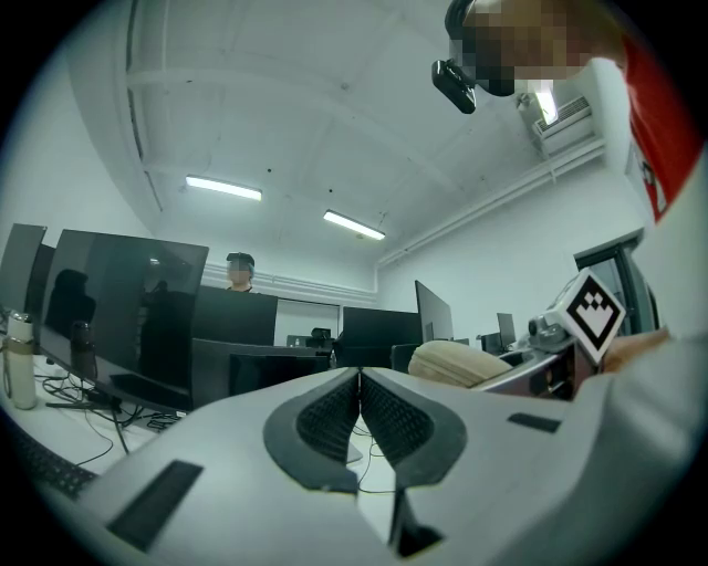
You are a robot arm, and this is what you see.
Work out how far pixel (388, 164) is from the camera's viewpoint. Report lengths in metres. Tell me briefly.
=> About 2.15 meters.
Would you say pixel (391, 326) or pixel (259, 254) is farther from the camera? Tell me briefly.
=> Pixel (259, 254) is further.
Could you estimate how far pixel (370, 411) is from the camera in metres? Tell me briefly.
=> Roughly 0.09 meters from the viewpoint.
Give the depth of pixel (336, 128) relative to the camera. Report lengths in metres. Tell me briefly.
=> Maybe 1.68 meters.
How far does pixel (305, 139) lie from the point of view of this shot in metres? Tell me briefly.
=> Maybe 1.81 meters.
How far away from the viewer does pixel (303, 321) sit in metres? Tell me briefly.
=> Its depth is about 3.47 meters.
